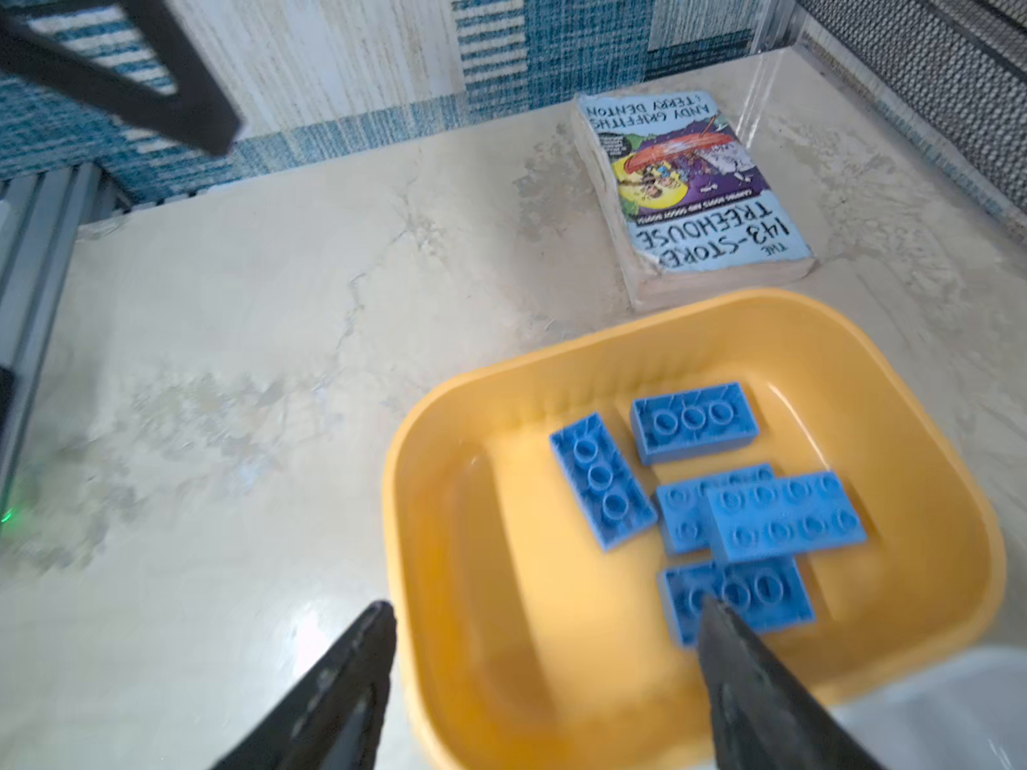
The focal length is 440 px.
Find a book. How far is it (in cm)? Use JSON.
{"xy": [706, 235], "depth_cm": 30.8}
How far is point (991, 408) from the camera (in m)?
0.268
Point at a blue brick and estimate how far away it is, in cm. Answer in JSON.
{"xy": [689, 424], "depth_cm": 25.4}
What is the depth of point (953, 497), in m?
0.188
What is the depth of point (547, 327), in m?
0.309
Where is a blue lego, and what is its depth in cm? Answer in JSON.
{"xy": [615, 504], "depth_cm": 23.0}
